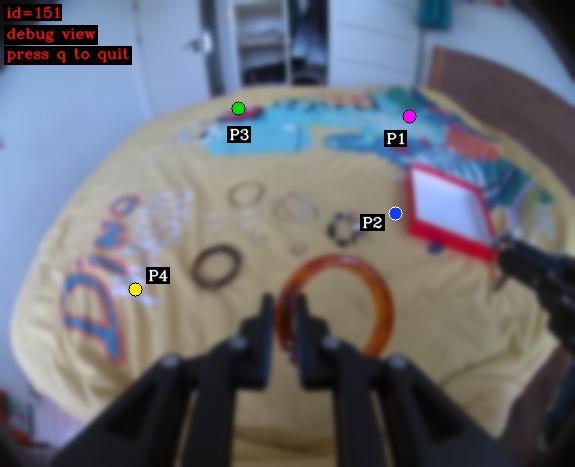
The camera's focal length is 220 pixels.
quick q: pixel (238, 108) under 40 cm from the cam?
No.
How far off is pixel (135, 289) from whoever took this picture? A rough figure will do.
28 cm.
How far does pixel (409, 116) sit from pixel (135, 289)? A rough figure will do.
114 cm.
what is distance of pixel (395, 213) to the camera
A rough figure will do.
38 cm.
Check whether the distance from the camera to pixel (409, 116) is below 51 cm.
No.
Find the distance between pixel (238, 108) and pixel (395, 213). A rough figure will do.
79 cm.
